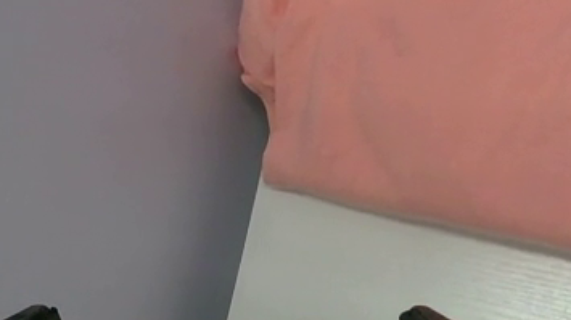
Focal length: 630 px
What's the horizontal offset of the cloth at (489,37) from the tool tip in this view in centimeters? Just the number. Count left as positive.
-12.0
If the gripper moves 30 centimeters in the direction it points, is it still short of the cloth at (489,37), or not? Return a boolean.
False
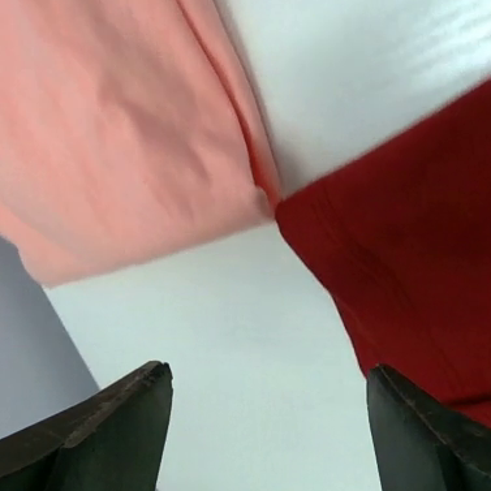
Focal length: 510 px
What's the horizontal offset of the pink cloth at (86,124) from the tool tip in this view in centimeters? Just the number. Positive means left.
6.8
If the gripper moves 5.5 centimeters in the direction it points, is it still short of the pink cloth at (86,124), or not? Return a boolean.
True
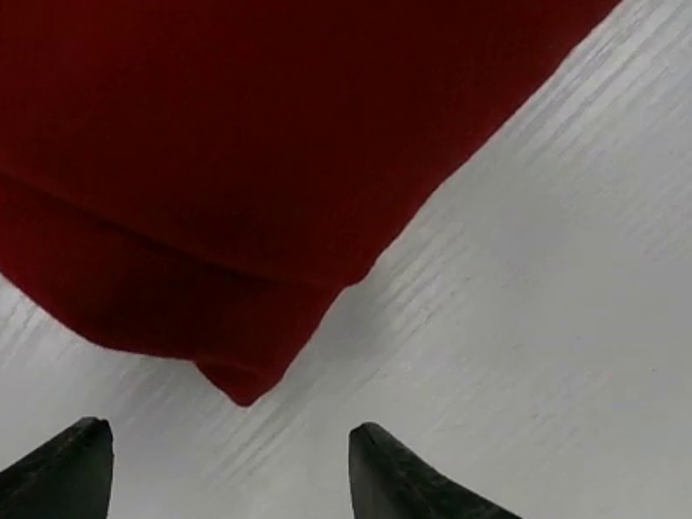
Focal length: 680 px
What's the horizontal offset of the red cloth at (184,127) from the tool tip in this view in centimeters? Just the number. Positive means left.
0.7
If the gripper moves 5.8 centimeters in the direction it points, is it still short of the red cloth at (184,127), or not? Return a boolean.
False
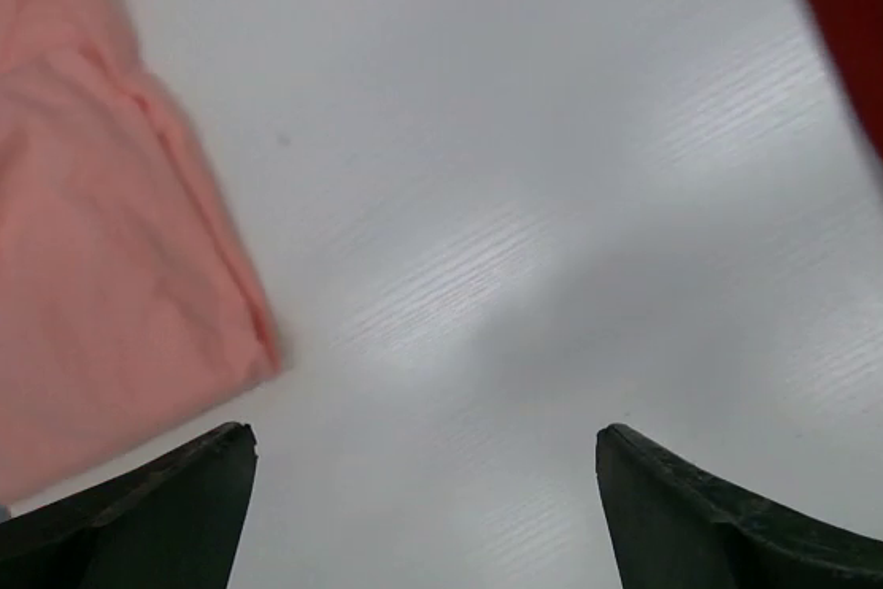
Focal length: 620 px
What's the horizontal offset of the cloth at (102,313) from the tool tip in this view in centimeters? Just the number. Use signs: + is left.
17.2
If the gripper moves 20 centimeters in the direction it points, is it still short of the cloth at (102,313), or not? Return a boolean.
False
